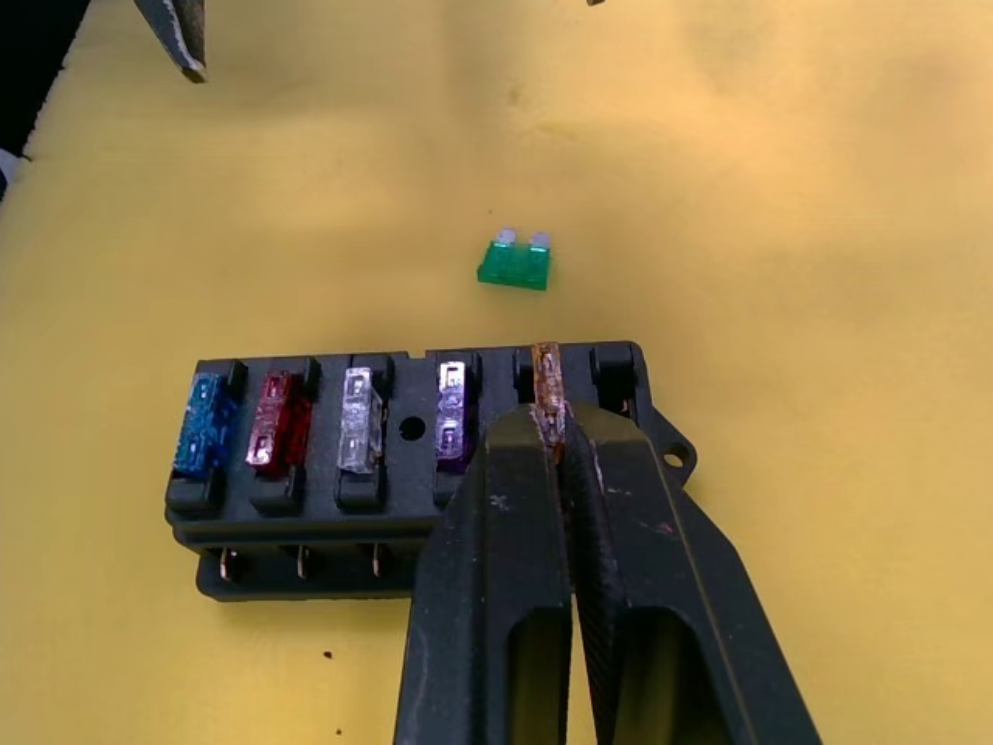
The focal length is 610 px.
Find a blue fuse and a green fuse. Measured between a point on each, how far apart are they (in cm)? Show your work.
Blue fuse: pixel (205, 435), depth ≈ 11.7 cm
Green fuse: pixel (518, 264), depth ≈ 15.8 cm
Gap in the image plane ≈ 7.4 cm
Depth gap = 15.8 − 11.7 = 4.1 cm
Straight-line distance = √(gap in the image plane² + depth gap²) = √(7.4² + 4.1²) = 8.5 cm
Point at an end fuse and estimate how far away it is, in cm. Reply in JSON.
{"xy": [360, 446], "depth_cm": 11.4}
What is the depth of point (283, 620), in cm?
12.6
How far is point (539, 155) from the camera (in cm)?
18.0
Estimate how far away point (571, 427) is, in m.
0.087
